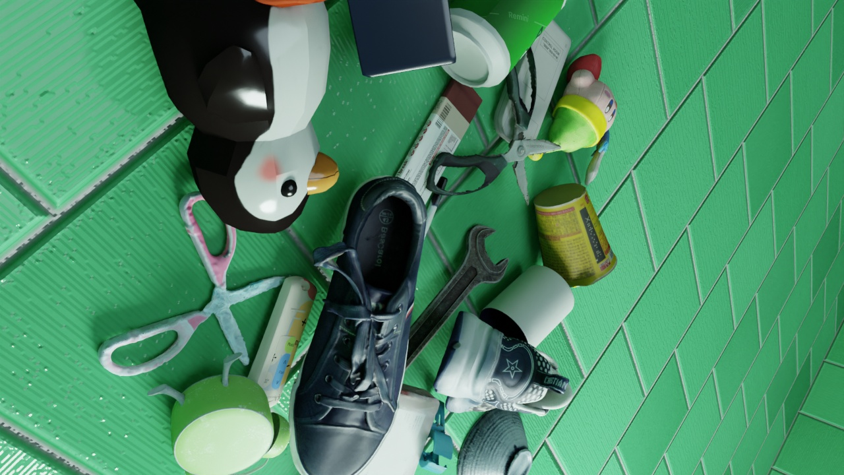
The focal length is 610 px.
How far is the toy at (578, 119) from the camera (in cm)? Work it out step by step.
Edge pixels: (595, 54), (587, 184)
Real size across the view ≈ 16.5 cm
Apparent size = sqrt((595 - 587)^2 + (184 - 54)^2) = 130 px
Distance from the camera = focal length * real size / apparent size = 610 * 16.5 / 130 = 77.4 cm
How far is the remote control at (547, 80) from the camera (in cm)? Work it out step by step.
Edge pixels: (554, 22), (508, 143)
Real size across the view ≈ 15.3 cm
Apparent size = sqrt((554 - 508)^2 + (143 - 22)^2) = 129 px
Distance from the camera = focal length * real size / apparent size = 610 * 15.3 / 129 = 72.3 cm
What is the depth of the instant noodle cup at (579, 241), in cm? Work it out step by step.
Edge pixels: (547, 188), (590, 284)
Real size across the view ≈ 13.9 cm
Apparent size = sqrt((590 - 547)^2 + (284 - 188)^2) = 105 px
Distance from the camera = focal length * real size / apparent size = 610 * 13.9 / 105 = 80.8 cm
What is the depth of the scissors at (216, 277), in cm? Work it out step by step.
Edge pixels: (201, 194), (103, 368)
Real size across the view ≈ 16.4 cm
Apparent size = sqrt((201 - 103)^2 + (368 - 194)^2) = 200 px
Distance from the camera = focal length * real size / apparent size = 610 * 16.4 / 200 = 50.0 cm
